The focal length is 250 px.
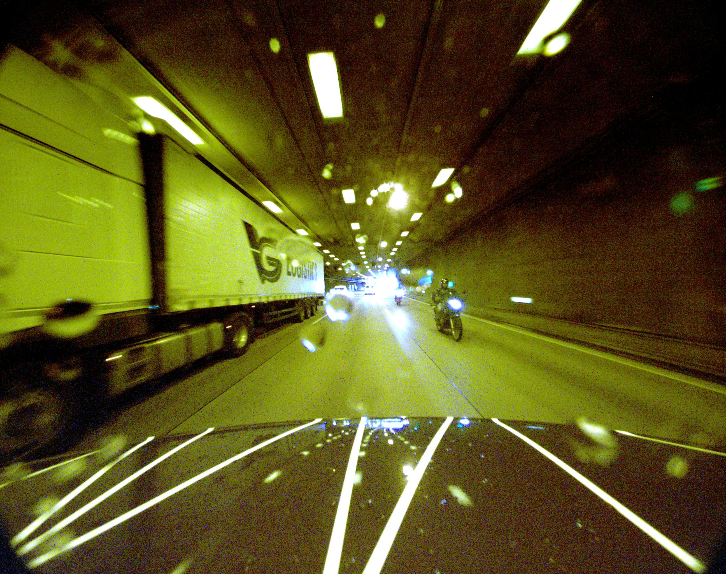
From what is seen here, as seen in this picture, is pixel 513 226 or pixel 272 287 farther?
pixel 513 226

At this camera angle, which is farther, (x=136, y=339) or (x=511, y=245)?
(x=511, y=245)

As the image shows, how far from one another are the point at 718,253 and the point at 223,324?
375 inches

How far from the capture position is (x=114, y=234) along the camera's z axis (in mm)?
3029

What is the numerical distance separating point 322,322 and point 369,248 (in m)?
12.9

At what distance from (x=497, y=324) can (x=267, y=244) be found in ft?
29.1

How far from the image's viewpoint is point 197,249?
14.7ft

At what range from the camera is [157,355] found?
143 inches

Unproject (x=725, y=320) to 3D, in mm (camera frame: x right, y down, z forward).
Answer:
(6350, 532, 4477)

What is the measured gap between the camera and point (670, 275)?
523 centimetres

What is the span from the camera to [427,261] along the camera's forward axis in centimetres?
2734

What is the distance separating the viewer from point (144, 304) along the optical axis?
3.36m

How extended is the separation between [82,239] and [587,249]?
10.3 m

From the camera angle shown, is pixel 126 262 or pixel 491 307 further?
pixel 491 307

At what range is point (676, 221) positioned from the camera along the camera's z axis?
5061 mm

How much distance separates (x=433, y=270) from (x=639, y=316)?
18819 millimetres

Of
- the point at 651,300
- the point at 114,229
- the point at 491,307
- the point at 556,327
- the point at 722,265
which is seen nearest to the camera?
the point at 114,229

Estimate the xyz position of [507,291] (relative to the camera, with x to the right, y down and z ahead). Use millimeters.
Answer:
(6468, 87, 11522)

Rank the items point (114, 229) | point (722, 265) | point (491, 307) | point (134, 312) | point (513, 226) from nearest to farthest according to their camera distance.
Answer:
point (114, 229)
point (134, 312)
point (722, 265)
point (513, 226)
point (491, 307)

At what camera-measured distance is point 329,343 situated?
760 centimetres

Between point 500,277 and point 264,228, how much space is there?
10.5 meters

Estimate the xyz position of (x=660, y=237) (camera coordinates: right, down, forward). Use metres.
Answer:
(6.20, -1.09, 5.34)

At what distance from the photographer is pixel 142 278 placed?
11.0ft
